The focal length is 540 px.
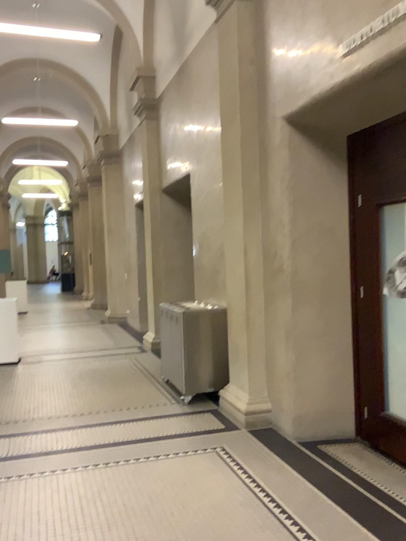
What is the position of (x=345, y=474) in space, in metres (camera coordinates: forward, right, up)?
(3.85, 1.02, -1.46)

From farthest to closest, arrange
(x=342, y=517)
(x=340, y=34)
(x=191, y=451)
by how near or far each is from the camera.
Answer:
1. (x=191, y=451)
2. (x=340, y=34)
3. (x=342, y=517)

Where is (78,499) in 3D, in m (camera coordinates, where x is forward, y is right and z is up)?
(3.58, -0.83, -1.53)

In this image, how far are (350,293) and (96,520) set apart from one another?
8.42 ft

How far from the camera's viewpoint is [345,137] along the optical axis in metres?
4.52

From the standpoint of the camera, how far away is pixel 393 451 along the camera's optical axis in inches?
159

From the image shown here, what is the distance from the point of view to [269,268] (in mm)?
4671

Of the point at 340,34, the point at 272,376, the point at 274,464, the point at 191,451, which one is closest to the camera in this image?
the point at 340,34

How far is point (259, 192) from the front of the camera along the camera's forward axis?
490 cm

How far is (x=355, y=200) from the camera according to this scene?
14.5ft

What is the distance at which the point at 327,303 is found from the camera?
4598mm

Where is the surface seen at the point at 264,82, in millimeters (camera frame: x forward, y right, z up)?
(4795, 554, 1686)

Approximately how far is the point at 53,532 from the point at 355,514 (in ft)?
5.93

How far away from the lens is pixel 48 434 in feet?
15.4

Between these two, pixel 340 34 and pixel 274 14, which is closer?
pixel 340 34

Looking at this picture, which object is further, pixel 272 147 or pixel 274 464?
pixel 272 147

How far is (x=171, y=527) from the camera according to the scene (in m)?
3.18

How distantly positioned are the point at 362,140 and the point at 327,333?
1.64 metres

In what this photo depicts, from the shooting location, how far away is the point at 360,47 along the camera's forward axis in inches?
132

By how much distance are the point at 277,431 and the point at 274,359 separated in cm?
65

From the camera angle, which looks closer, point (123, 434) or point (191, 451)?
point (191, 451)

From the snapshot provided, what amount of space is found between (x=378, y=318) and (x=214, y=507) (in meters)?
1.94

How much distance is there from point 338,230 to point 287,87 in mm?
1261
